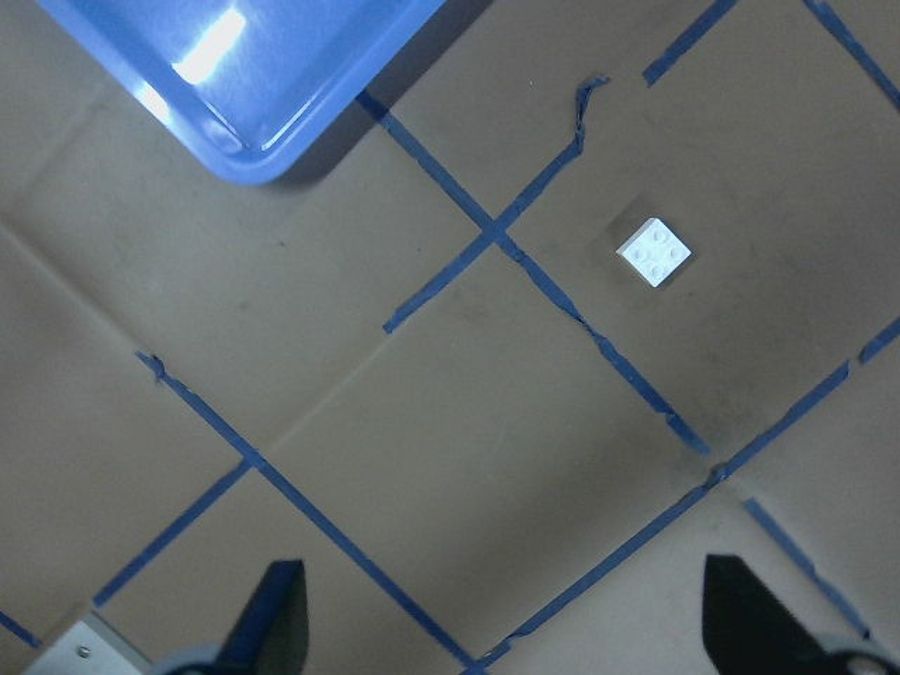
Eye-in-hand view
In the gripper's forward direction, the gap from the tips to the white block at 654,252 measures 0.27 metres.
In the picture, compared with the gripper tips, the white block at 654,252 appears higher.
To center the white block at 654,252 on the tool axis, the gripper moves 0.12 metres right and 0.08 metres up.
